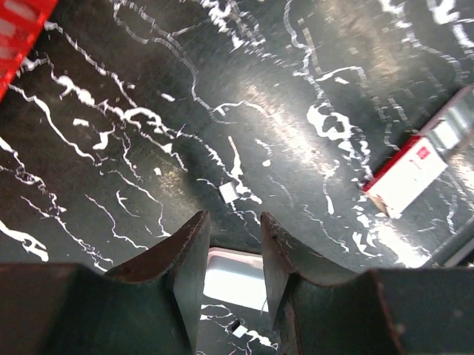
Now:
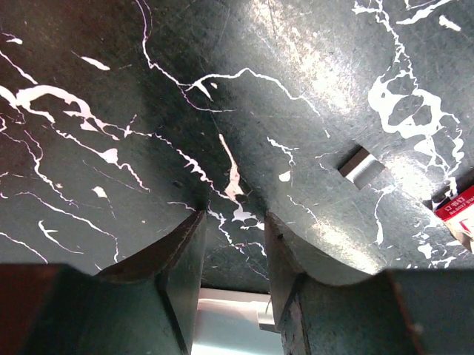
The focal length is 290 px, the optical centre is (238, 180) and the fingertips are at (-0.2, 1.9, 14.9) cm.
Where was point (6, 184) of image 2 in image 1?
[104, 165]
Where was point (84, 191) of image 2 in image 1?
[148, 170]
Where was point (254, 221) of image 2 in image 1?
[249, 194]
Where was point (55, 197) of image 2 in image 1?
[131, 174]
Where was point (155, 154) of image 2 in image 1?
[192, 147]
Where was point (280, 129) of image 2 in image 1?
[262, 134]
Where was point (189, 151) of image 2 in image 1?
[212, 146]
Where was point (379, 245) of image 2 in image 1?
[331, 215]
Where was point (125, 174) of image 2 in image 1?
[174, 159]
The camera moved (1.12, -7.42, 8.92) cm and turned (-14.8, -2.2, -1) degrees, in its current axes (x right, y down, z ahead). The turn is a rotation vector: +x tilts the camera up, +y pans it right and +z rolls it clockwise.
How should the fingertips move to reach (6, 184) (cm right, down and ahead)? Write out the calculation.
Match in image 1: (104, 165)
Lens distortion: small
With the camera's turn undone = (104, 165) rotated by (14.8, 2.2, 1) degrees = (112, 86)
Shift in x = 112 − 6 = 106 px
Pixels from centre = 112 − 238 = -126 px
Depth = (focal length × move right − pixels from centre × move ahead) ÷ shift = (290 × 1.12 − (-126) × 8.92) ÷ 106 = (324.8 − (-1123.92)) ÷ 106 = 1448.72 ÷ 106 = 13.7 cm
Right of the camera = (x − centre x) × depth ÷ focal length = (6 − 238) × 13.7 ÷ 290 = -11.0 cm
Down from the camera = (y − centre y) × depth ÷ focal length = (184 − 180) × 13.7 ÷ 290 = 0.2 cm
Offset = (right, down, depth) − fingertips = (-11.0, 0.2, 13.7) − (-0.2, 1.9, 14.9) = (-10.8, -1.7, -1.2) cm
Between the fingers? no
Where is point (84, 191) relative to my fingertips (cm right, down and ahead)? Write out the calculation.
Match in image 1: (148, 170)
Lens distortion: small
With the camera's turn undone = (148, 170) rotated by (14.8, 2.2, 1) degrees = (157, 92)
Shift in y = 92 − 191 = -99 px
Pixels from centre = 92 − 180 = -88 px
Depth = (focal length × move down − pixels from centre × move ahead) ÷ shift = (290 × (-7.42) − (-88) × 8.92) ÷ (-99) = (-2151.8 − (-784.96)) ÷ (-99) = -1366.84 ÷ (-99) = 13.8 cm
Right of the camera = (x − centre x) × depth ÷ focal length = (84 − 238) × 13.8 ÷ 290 = -7.3 cm
Down from the camera = (y − centre y) × depth ÷ focal length = (191 − 180) × 13.8 ÷ 290 = 0.5 cm
Offset = (right, down, depth) − fingertips = (-7.3, 0.5, 13.8) − (-0.2, 1.9, 14.9) = (-7.1, -1.4, -1.1) cm
Between the fingers? no
